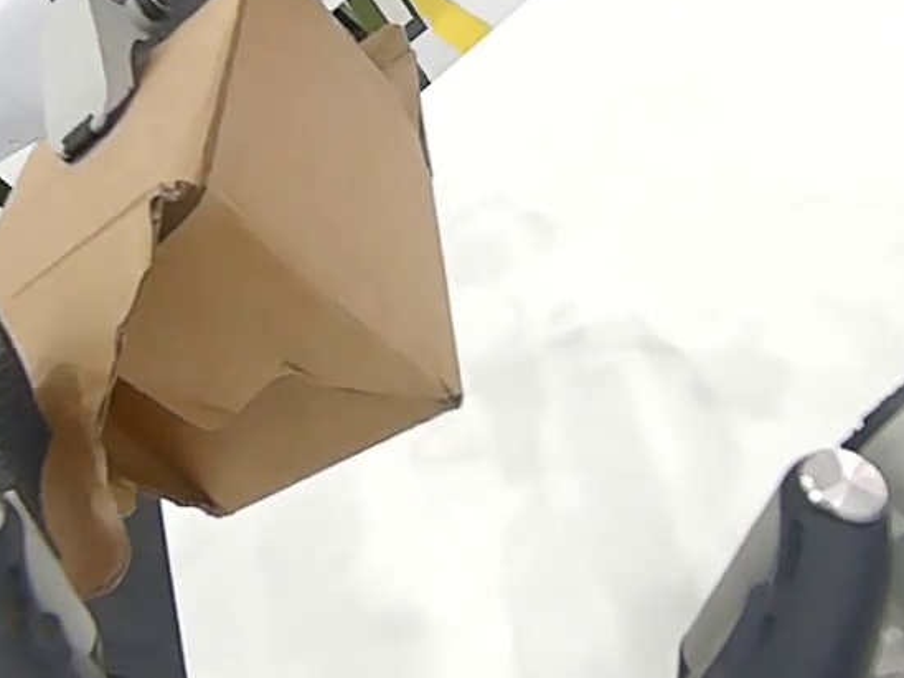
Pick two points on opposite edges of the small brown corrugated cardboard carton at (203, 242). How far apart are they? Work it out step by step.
True size ≈ 9.1 cm
Opposite edges: (130, 101), (321, 468)
Apparent size = √((321 - 130)² + (468 - 101)²) = 414 px
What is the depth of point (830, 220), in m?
0.400
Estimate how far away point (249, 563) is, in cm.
48.6
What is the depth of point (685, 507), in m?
0.358
